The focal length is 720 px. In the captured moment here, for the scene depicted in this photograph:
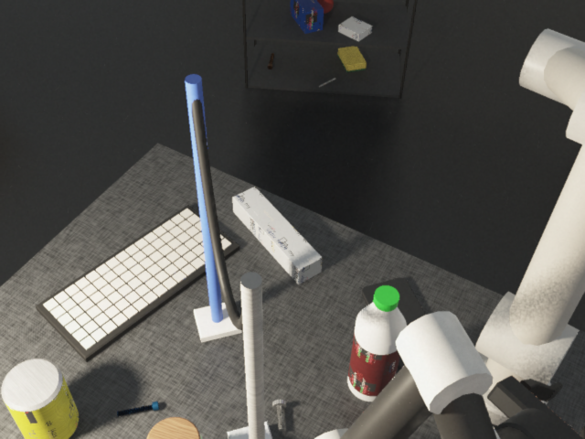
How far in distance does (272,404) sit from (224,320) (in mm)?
155

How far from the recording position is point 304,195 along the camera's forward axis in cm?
212.2

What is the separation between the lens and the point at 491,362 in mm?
963

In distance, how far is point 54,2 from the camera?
9.196 feet

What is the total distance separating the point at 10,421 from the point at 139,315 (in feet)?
0.740

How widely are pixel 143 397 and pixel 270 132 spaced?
4.637 ft

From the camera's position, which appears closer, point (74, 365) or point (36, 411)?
point (36, 411)

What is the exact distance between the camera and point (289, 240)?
45.45 inches

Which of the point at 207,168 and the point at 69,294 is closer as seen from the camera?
the point at 207,168

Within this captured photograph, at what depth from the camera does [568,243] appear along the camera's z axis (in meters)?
0.773

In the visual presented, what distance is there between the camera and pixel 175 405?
998 mm

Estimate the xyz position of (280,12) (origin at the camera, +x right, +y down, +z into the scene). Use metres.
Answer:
(-0.041, -0.693, 2.417)

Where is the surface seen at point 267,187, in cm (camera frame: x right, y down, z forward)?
(-7.5, -9.6, 214.3)

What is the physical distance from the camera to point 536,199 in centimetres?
212.8

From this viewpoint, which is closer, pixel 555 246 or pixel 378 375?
pixel 555 246

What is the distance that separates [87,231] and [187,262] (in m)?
0.194

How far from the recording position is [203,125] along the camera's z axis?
78.9 centimetres
